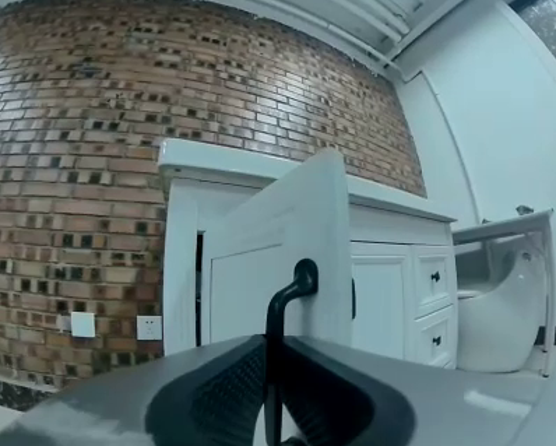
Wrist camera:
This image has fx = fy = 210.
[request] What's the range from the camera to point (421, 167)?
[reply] 169.8 cm
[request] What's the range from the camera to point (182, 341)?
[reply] 28.5 cm
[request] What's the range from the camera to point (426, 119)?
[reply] 164.7 cm
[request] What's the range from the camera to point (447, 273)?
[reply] 68.9 cm
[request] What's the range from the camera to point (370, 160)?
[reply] 126.8 cm
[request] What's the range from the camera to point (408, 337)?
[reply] 51.0 cm
